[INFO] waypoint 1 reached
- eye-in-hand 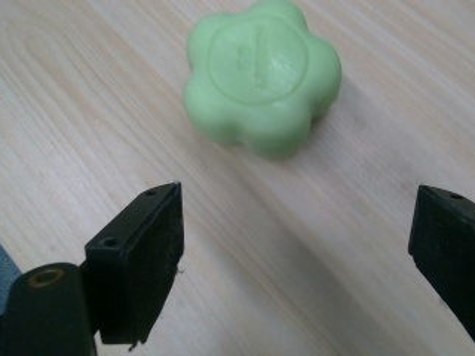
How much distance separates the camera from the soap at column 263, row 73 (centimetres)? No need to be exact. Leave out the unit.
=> 12
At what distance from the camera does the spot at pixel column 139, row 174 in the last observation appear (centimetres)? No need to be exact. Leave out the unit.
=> 16
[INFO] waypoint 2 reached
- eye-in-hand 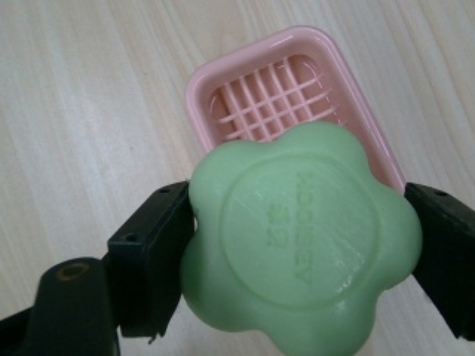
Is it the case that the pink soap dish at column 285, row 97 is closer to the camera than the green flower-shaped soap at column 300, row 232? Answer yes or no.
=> no
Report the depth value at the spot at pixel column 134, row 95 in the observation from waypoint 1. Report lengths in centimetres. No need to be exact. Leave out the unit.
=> 17
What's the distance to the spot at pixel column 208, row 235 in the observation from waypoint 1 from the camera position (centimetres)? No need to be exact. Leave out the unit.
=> 15
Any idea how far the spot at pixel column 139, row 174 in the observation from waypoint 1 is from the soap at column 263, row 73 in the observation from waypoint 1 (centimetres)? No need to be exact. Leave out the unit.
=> 8
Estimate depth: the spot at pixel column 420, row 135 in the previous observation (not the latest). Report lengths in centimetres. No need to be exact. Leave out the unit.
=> 15
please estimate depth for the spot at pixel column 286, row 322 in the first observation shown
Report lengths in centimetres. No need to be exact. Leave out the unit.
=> 14
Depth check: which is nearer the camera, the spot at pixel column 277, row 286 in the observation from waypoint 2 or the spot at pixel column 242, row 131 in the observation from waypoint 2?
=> spot at pixel column 277, row 286 in the observation from waypoint 2
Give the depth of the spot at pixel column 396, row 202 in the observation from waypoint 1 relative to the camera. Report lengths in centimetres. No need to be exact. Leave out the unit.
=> 14
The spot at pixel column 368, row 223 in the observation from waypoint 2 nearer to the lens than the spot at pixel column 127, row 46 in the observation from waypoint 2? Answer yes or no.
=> yes
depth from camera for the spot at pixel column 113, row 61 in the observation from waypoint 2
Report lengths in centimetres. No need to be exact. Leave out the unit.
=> 21
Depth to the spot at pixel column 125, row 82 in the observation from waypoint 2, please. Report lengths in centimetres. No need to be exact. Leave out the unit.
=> 20
